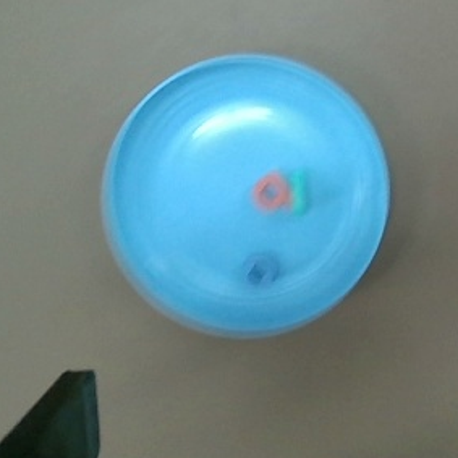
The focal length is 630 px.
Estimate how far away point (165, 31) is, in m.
0.45
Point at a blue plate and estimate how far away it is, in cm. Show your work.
Position in the image: (248, 183)
Edges: (102, 195), (389, 195)
Apparent size = 389 - 102 = 287 px
Real size ≈ 20.1 cm
Depth = focal length × real size / apparent size = 630 × 20.1 / 287 = 44.1 cm
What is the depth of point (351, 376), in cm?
48.2
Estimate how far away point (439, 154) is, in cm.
46.8
